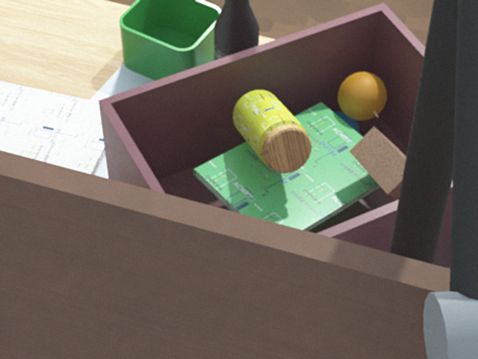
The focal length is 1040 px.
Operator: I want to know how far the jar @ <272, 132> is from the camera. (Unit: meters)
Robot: Around 1.2 m.
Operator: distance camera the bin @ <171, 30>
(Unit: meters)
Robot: About 1.6 m from the camera.
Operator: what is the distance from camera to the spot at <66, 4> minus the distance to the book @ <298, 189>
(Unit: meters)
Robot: Close to 0.3 m.
